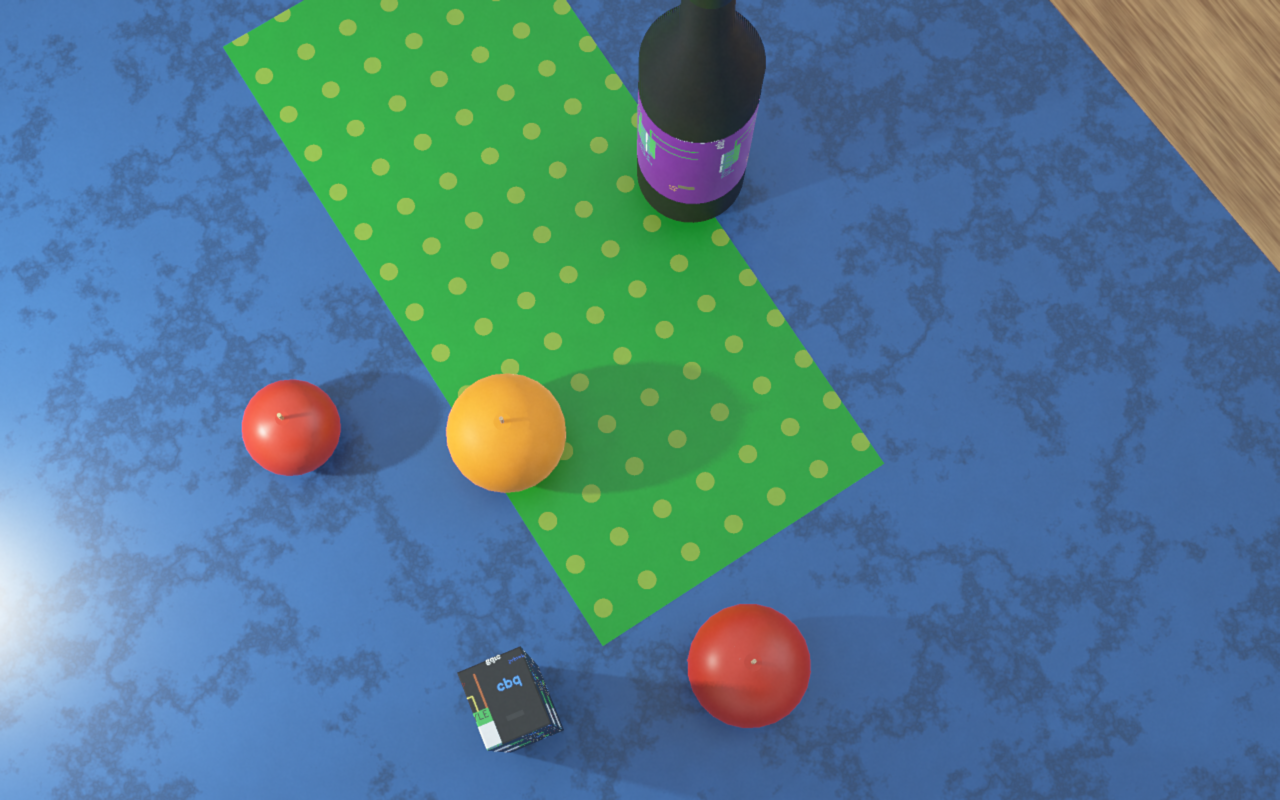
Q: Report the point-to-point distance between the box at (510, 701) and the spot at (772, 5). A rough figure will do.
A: 56 cm
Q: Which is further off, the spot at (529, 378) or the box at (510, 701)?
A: The spot at (529, 378)
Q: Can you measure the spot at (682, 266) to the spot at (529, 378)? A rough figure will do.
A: 14 cm
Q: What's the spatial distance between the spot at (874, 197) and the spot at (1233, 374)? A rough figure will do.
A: 27 cm
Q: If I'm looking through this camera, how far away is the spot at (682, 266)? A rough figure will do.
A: 113 cm
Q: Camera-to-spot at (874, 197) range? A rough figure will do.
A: 114 cm
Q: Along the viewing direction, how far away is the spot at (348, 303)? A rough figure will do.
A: 113 cm
